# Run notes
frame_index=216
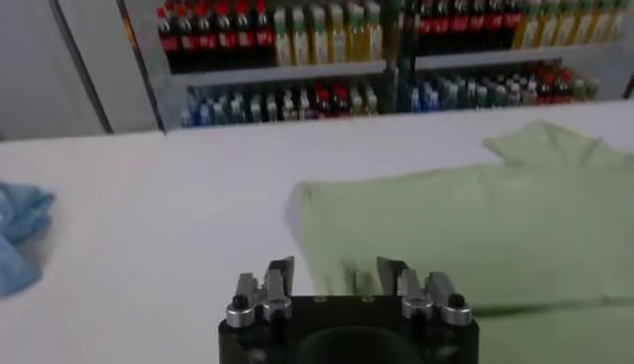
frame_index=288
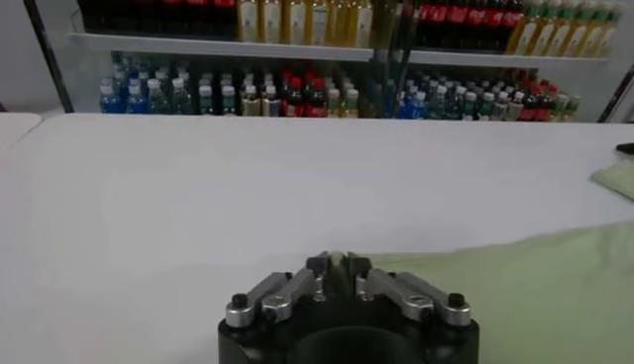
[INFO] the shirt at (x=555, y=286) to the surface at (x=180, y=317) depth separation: 0.052 m
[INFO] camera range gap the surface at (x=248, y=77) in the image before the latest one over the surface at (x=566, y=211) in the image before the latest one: 0.846 m
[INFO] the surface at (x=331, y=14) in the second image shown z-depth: 1.018 m
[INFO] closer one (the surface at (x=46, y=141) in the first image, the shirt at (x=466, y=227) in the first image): the shirt at (x=466, y=227) in the first image
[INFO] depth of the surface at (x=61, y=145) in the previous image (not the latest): 0.631 m
